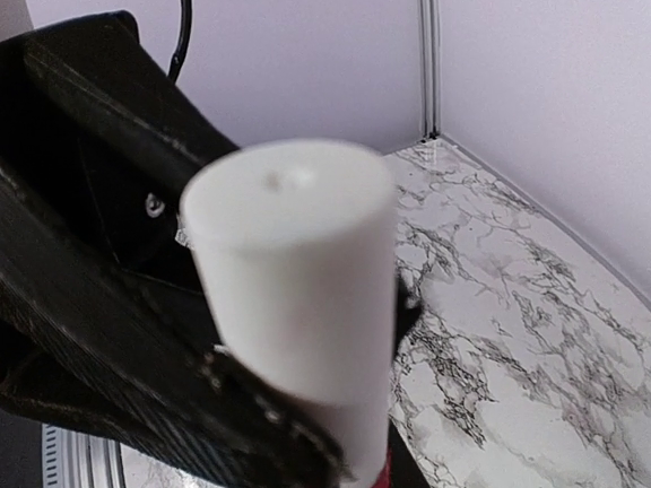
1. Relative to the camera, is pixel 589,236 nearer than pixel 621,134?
no
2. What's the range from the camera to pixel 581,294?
45.6 cm, roughly.
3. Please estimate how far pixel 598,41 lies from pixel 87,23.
I get 58.5 cm.
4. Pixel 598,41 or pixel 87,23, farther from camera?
Probably pixel 598,41.
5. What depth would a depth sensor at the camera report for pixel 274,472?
That's 4.0 cm.
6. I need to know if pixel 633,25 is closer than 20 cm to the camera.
no
